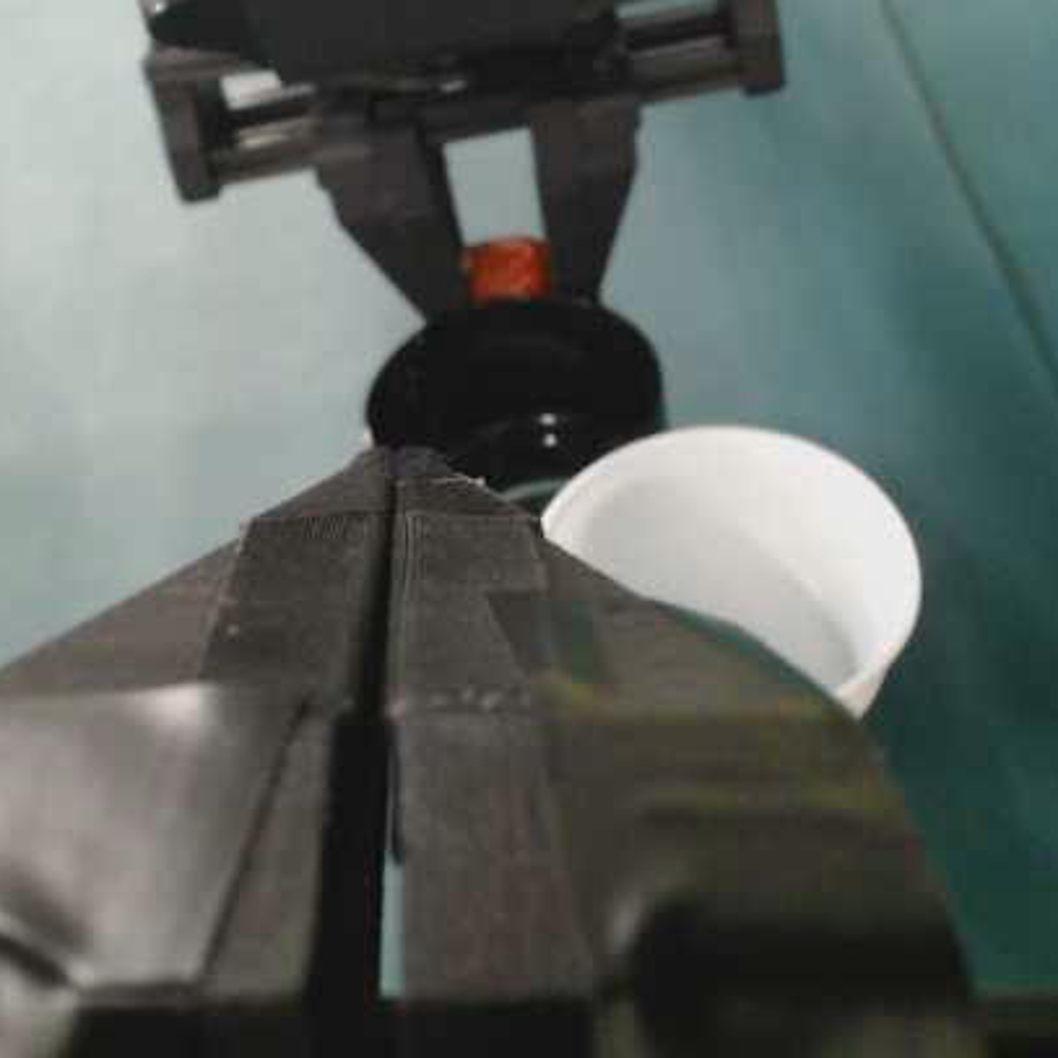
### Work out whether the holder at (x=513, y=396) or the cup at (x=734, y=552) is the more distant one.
The holder

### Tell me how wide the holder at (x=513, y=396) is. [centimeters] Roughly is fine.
5 centimeters

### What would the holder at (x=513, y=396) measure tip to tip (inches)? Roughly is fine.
3 inches

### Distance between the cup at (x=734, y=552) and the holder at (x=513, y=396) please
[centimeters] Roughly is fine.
9 centimeters

